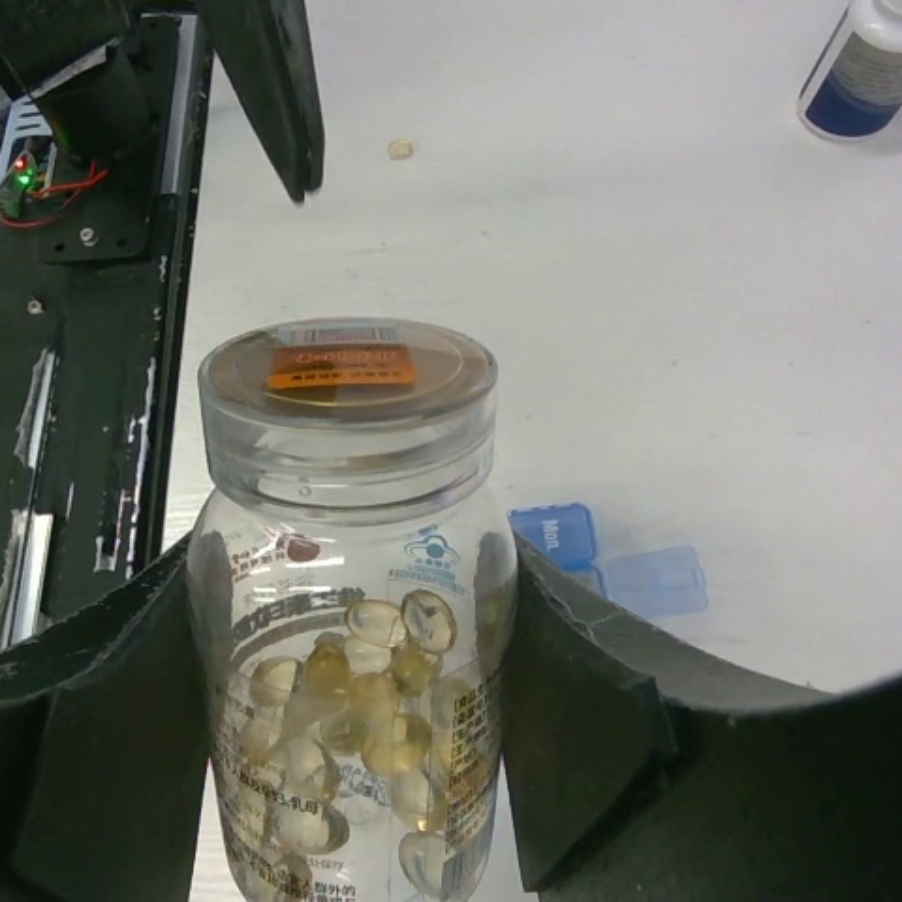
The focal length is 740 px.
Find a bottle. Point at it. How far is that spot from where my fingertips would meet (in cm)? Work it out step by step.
Where the fingertips would meet: pixel (357, 536), depth: about 14.9 cm
Bottle: pixel (352, 559), depth: about 8.8 cm
Ahead = object depth - fingertip depth = 8.8 - 14.9 = -6.1 cm
Right of the fingertips: about 0.0 cm
Down from the fingertips: about -0.4 cm
Straight-line distance = sqrt(ahead^2 + right^2 + down^2) = sqrt((-6.1)^2 + 0.0^2 + (-0.4)^2) = 6.1 cm
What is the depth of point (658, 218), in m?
0.407
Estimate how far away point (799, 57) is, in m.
0.433
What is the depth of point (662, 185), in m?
0.414
